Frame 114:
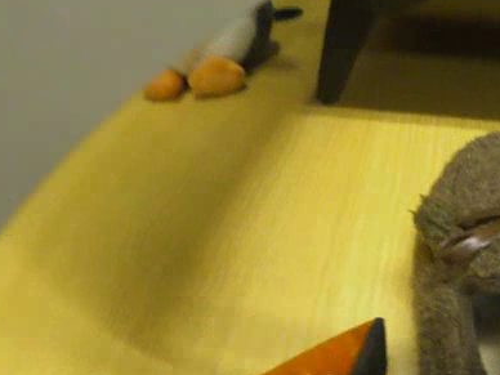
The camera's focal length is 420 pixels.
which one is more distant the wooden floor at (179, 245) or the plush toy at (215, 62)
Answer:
The plush toy
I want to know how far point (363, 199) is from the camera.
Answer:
282 mm
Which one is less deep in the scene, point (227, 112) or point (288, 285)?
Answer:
Point (288, 285)
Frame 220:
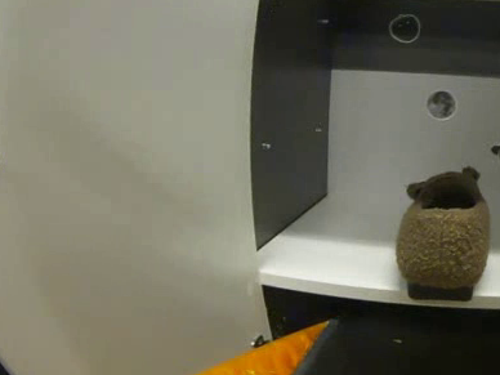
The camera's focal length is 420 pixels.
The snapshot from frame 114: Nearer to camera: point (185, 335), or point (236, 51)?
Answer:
Point (185, 335)
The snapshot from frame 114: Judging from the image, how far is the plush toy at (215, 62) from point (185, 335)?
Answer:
313 mm
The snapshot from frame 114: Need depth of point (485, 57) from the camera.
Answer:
368 mm
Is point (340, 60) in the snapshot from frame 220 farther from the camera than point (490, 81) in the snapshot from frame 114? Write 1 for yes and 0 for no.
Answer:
1
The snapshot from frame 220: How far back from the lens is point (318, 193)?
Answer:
582 mm
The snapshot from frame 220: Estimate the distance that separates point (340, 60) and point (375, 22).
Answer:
78 mm
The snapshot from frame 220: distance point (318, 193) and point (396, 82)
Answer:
208 mm
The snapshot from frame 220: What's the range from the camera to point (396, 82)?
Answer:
523 mm
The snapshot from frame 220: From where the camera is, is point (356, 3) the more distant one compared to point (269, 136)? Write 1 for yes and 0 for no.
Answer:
1
